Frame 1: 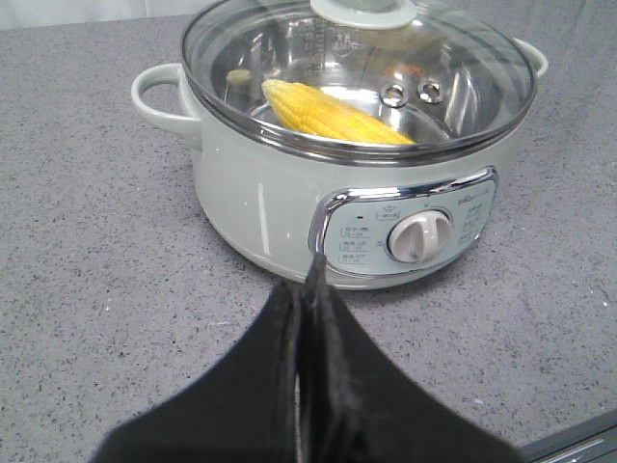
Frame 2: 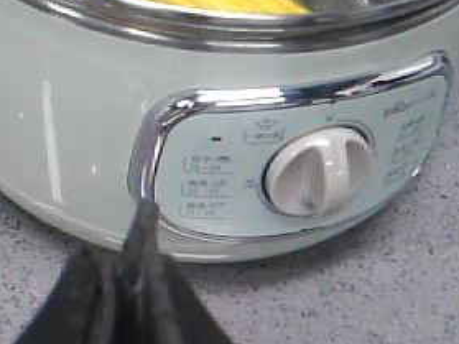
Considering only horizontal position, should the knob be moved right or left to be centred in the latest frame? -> Left.
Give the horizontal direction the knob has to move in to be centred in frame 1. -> Left.
